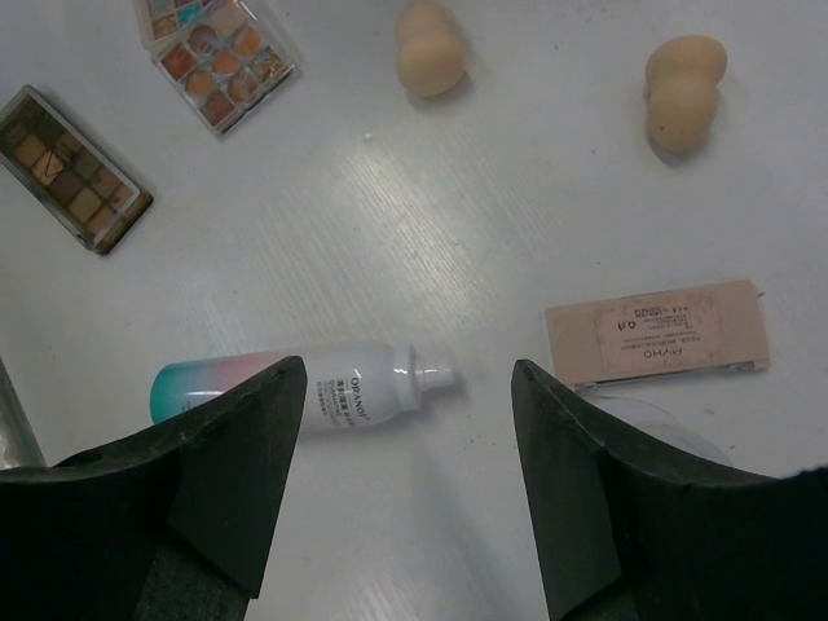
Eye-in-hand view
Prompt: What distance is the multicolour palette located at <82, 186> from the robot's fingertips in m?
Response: 0.302 m away.

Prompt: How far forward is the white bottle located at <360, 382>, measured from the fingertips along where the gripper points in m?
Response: 0.048 m ahead.

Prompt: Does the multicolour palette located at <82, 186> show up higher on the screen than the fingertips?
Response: Yes.

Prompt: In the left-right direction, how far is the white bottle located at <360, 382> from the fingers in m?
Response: Roughly 0.026 m left.

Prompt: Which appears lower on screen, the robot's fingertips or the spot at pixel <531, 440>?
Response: The spot at pixel <531, 440> is lower in the frame.

